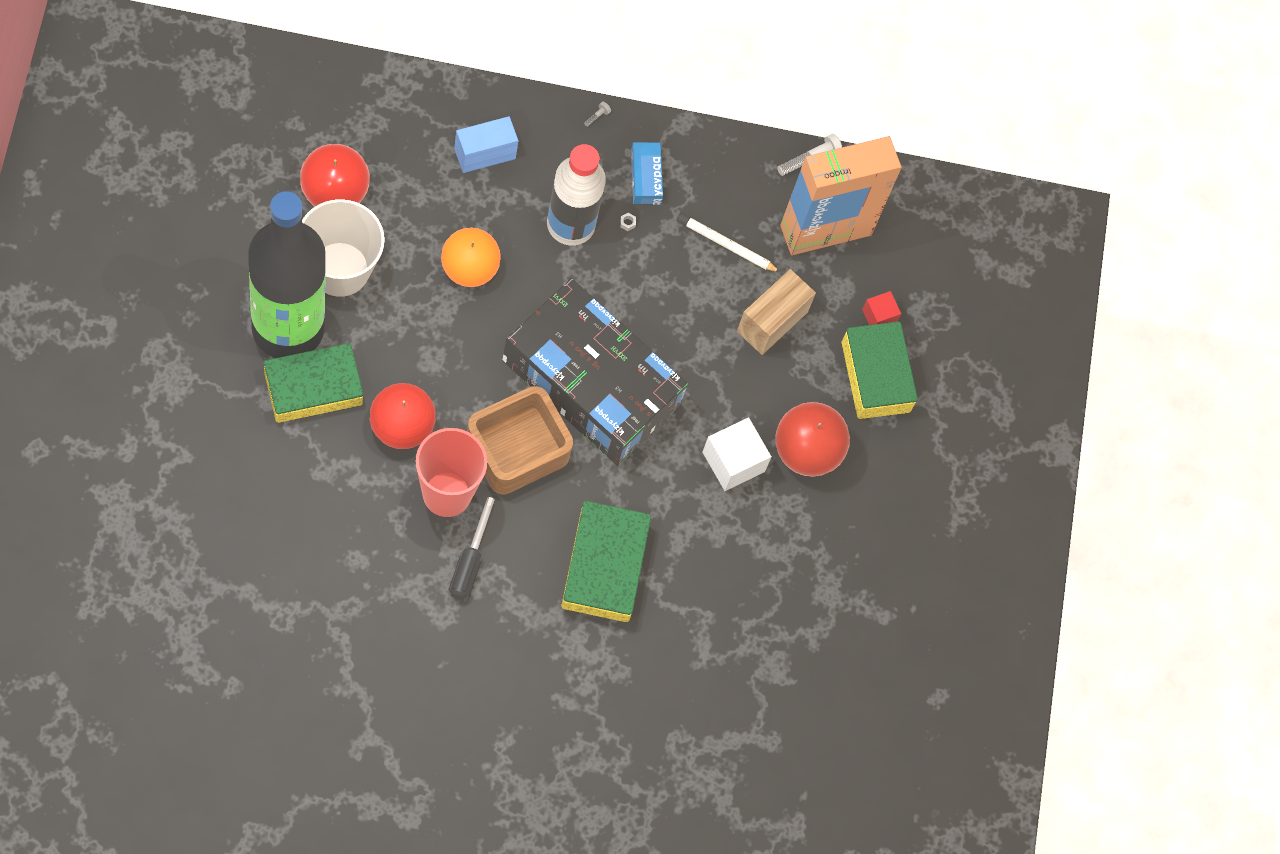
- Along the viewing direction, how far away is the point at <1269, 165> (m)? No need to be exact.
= 3.9
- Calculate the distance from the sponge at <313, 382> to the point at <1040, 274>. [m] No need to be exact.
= 0.8
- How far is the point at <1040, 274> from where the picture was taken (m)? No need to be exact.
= 3.1
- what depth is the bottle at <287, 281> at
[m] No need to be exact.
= 2.8
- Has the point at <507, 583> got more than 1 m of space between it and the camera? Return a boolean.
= true
